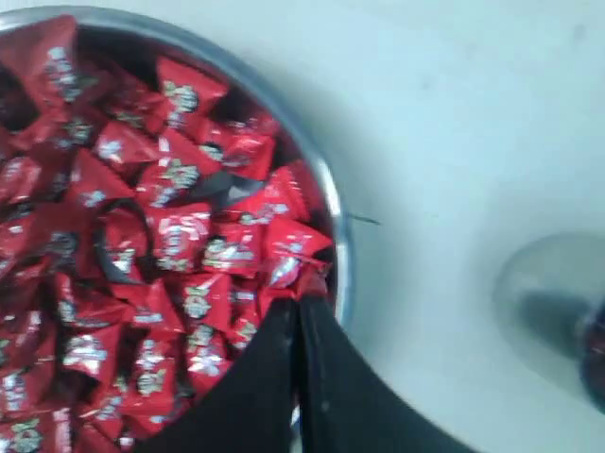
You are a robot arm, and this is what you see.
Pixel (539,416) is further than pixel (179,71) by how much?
3 in
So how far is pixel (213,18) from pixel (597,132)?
8 in
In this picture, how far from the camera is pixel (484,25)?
9 in
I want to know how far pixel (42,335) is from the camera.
8 in
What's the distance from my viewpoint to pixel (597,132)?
10 in
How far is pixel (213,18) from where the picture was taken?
9 in
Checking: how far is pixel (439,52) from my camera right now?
9 in
